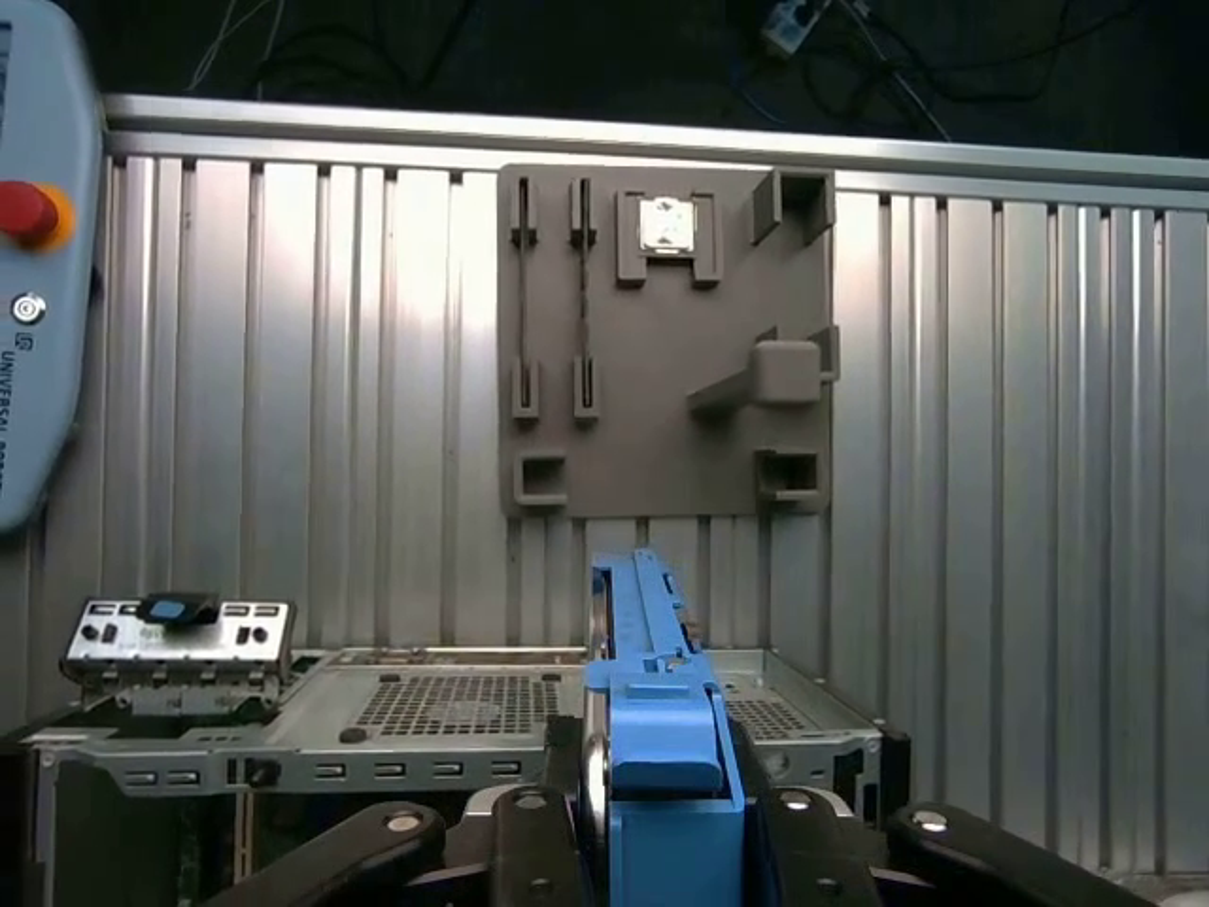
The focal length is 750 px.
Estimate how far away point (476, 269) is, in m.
0.464
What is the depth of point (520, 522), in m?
0.464
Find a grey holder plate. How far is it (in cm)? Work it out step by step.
Pixel: (665, 388)
Edge pixels: (668, 171), (668, 514)
Size in the image = 514 - 171 = 343 px
Actual size ≈ 21.4 cm
Distance = focal length * actual size / size in the image = 750 * 21.4 / 343 = 46.8 cm
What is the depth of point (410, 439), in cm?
45.8
